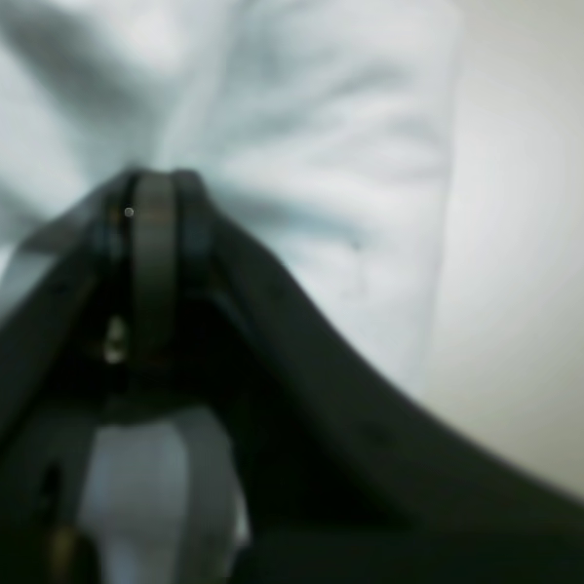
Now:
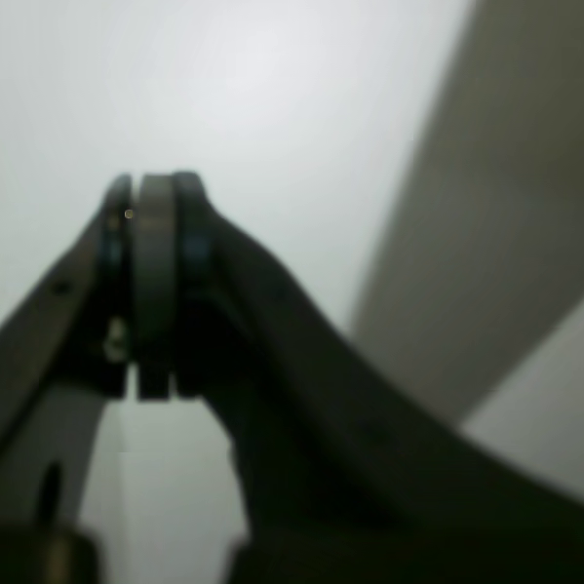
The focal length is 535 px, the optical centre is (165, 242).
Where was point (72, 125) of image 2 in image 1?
[511, 305]
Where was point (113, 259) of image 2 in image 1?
on the gripper
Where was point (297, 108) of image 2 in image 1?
out of view
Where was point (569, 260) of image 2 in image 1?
out of view
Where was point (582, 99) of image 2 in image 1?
out of view
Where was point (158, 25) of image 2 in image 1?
out of view
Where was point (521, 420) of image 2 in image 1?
out of view
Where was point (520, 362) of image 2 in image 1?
out of view
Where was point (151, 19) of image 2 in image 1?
out of view
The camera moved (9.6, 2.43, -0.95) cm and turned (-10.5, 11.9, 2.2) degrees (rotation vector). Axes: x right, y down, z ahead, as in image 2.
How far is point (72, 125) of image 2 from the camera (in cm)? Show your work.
Same point in image 1: (511, 305)
Lens distortion: small
With the camera's turn undone = (511, 305) rotated by (10.5, -11.9, -2.2) degrees = (370, 195)
Shift in x = 370 - 72 = 298 px
Pixels from centre = 370 - 165 = 205 px
Depth = (focal length × move right - pixels from centre × move ahead) / shift = (535 × 9.6 - 205 × (-0.95)) / 298 = (5136 - (-194.75)) / 298 = 5330.75 / 298 = 17.9 cm
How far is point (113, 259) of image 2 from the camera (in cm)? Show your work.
Same point in image 1: it moves with the camera, so can't triangulate
Estimated depth ≈ 9.6 cm
